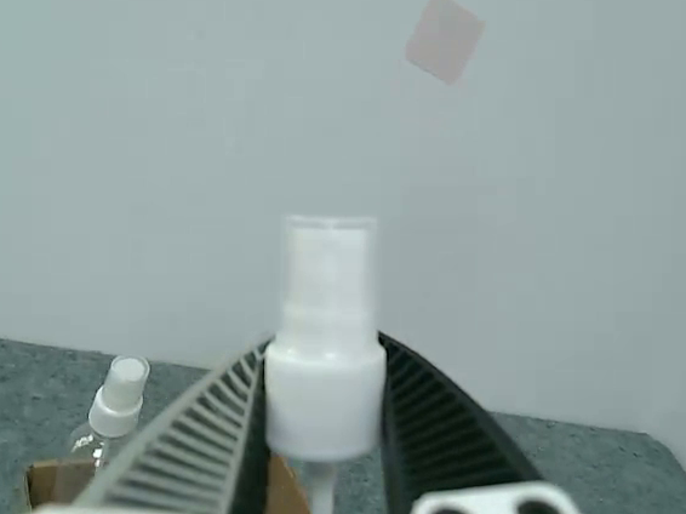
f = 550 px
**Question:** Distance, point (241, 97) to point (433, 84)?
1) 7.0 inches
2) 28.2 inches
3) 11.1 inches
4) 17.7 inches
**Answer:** 1)

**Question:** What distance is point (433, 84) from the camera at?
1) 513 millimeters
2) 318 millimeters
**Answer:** 1)

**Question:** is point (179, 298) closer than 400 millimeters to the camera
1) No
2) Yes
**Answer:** 1)

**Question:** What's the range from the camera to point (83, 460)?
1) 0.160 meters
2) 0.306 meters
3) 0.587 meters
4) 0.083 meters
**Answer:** 2)

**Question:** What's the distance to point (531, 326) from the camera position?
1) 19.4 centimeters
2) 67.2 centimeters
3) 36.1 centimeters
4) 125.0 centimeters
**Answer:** 2)

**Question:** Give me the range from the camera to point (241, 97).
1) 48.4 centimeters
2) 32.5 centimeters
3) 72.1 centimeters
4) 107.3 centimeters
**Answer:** 1)

